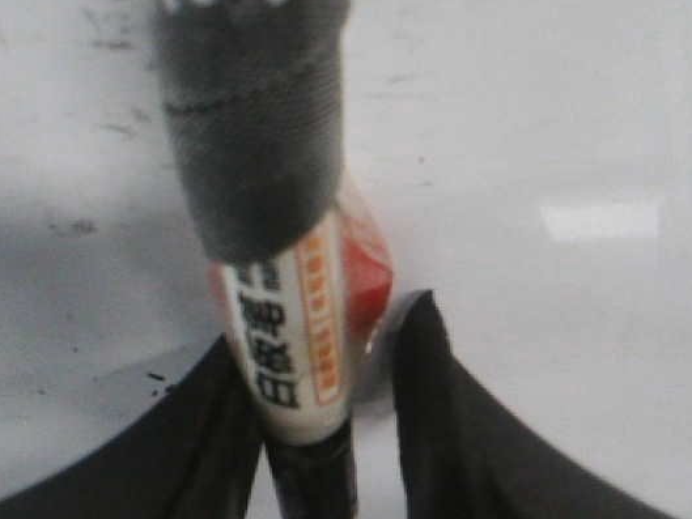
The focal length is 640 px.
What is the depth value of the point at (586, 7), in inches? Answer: 3.5 in.
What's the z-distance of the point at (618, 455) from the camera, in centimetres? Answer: 15.5 cm.
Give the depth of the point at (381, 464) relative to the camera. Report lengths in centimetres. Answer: 15.2 cm.
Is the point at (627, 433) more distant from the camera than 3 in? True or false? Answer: True.
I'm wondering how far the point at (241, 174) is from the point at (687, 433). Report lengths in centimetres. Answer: 12.8 cm.
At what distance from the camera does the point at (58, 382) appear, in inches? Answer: 5.1 in.
